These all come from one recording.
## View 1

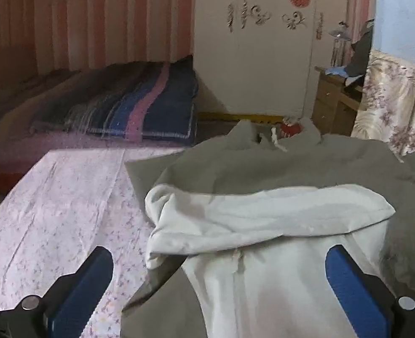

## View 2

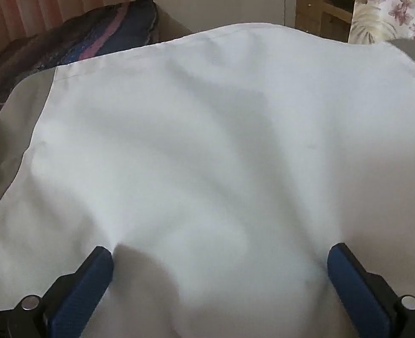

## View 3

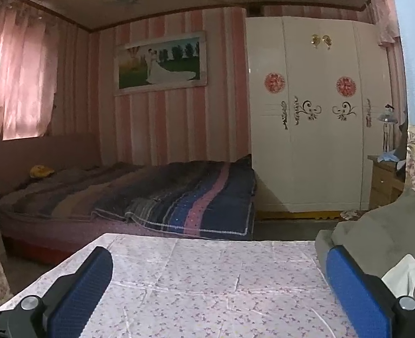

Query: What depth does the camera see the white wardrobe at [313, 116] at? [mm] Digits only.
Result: 2396
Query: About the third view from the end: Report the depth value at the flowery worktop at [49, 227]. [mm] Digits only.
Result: 303
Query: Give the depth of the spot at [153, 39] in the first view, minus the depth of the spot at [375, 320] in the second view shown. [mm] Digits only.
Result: 2687
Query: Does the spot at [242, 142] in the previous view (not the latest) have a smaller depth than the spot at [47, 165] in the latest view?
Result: yes
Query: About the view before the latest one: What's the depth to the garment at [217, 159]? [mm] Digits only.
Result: 134
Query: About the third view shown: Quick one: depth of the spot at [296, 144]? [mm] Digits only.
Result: 2473
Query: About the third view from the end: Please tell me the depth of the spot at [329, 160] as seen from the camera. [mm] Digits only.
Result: 403
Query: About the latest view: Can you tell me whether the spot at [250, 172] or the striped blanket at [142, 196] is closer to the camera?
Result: striped blanket at [142, 196]
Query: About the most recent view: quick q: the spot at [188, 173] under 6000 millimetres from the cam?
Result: yes
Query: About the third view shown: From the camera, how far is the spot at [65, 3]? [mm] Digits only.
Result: 2268
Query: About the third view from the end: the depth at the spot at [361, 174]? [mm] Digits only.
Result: 360
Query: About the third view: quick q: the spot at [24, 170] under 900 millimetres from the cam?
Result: no
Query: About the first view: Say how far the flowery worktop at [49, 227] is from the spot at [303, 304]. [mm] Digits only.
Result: 324
